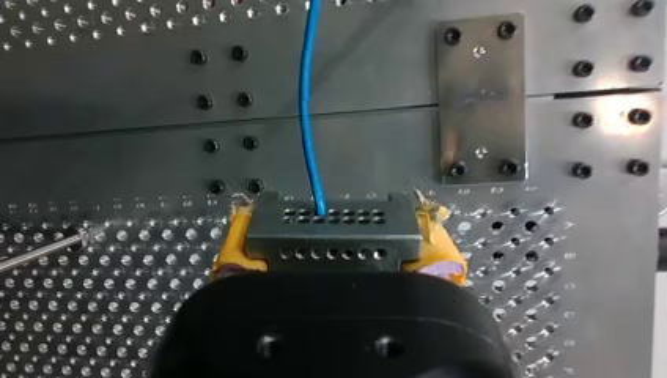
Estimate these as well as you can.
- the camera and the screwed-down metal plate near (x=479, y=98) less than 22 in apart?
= Yep.
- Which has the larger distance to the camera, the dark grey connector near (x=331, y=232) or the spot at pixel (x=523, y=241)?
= spot at pixel (x=523, y=241)
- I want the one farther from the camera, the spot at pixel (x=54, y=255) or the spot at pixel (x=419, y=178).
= spot at pixel (x=54, y=255)
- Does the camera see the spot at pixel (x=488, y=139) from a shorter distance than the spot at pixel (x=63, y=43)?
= Yep.
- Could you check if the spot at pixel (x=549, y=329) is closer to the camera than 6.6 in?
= Nope.
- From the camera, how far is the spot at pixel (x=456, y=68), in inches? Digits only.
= 11.4
